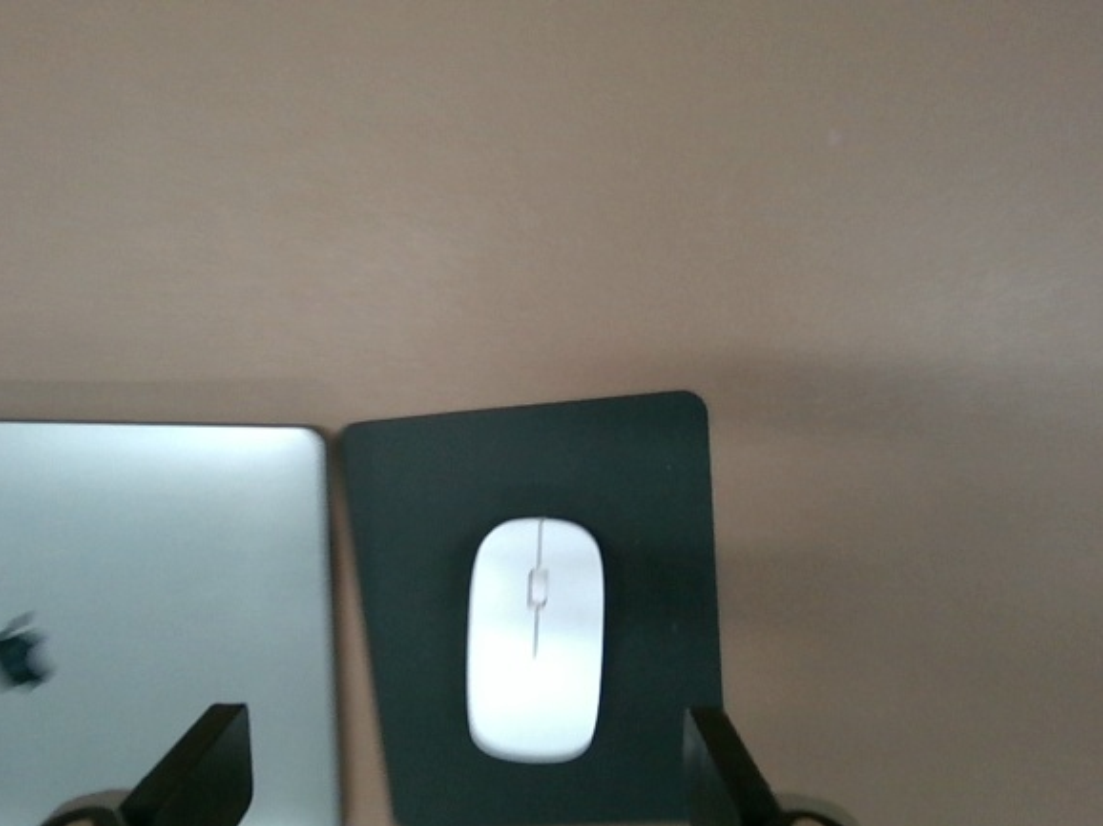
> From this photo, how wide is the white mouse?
around 2.3 in
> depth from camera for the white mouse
around 12.5 in
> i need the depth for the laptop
around 13.2 in
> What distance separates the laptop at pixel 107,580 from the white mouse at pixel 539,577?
around 7.7 in
